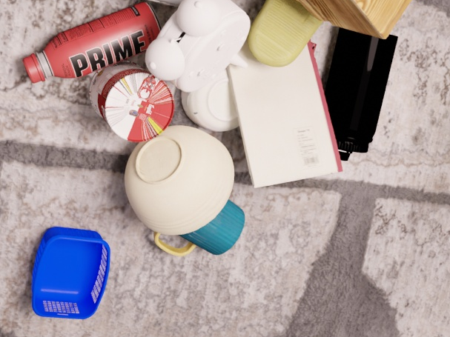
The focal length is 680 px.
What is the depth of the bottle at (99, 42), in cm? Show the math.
Edges: (25, 70), (157, 20)
Real size ~ 18.2 cm
Size in pixels = sqrt((157 - 25)**2 + (70 - 20)**2) = 141 px
Depth = focal length * real size / size in pixels = 680 * 18.2 / 141 = 87.8 cm
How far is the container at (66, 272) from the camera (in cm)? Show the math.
Edges: (71, 228), (71, 318)
Real size ~ 12.3 cm
Size in pixels = 318 - 228 = 90 px
Depth = focal length * real size / size in pixels = 680 * 12.3 / 90 = 92.9 cm
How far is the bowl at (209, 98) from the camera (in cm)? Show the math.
Edges: (216, 75), (230, 130)
Real size ~ 7.9 cm
Size in pixels = sqrt((230 - 216)**2 + (130 - 75)**2) = 57 px
Depth = focal length * real size / size in pixels = 680 * 7.9 / 57 = 94.2 cm
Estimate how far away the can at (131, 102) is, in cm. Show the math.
Edges: (103, 68), (156, 135)
Real size ~ 11.0 cm
Size in pixels = sqrt((156 - 103)**2 + (135 - 68)**2) = 85 px
Depth = focal length * real size / size in pixels = 680 * 11.0 / 85 = 88.0 cm
